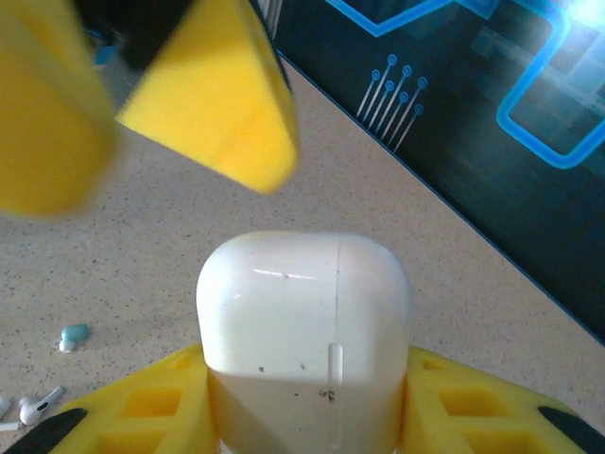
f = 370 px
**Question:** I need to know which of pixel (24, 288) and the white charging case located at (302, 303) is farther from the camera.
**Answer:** pixel (24, 288)

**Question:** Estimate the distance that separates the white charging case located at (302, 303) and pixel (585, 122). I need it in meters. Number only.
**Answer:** 0.561

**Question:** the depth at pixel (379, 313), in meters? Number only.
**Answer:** 0.065

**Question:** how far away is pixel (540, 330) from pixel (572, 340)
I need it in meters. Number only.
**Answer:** 0.049

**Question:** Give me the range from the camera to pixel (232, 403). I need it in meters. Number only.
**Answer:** 0.074

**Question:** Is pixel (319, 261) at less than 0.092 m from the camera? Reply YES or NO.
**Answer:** YES

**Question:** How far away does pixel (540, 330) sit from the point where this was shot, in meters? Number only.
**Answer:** 0.503

